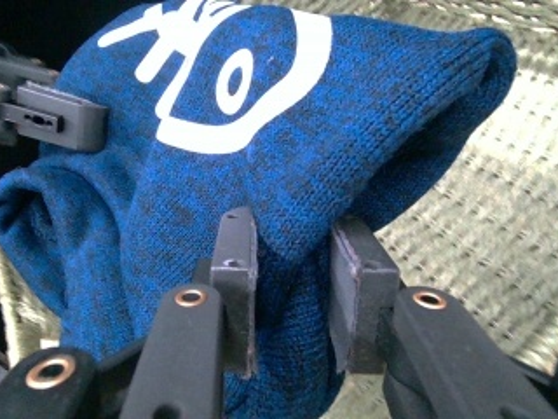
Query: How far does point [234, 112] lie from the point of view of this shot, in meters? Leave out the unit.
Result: 0.12
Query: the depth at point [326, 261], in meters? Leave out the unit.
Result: 0.09
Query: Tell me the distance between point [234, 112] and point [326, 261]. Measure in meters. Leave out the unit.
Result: 0.05
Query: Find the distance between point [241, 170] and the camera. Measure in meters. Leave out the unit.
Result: 0.10
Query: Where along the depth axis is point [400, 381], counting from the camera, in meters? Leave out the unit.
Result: 0.07
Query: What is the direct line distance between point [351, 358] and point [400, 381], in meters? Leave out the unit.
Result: 0.01
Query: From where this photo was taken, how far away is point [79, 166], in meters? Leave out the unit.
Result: 0.18
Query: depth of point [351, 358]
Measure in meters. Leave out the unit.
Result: 0.08
